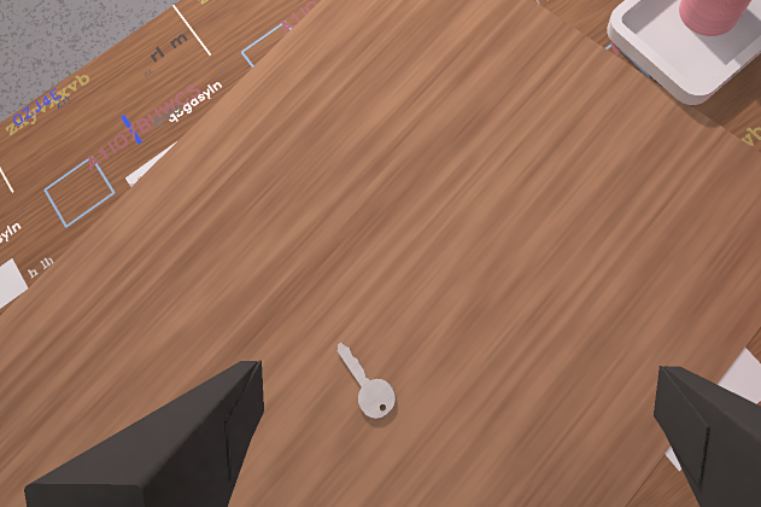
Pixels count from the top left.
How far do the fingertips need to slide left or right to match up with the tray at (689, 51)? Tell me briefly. Just about 6.8 in right.
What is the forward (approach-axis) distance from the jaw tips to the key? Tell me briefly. Around 7.8 in forward.
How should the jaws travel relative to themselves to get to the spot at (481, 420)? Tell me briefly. That's 1.0 in right, 5.1 in down and 7.4 in forward.
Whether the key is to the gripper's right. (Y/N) N.
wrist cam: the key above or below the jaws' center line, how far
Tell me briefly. Moving 4.6 in down aligns it.
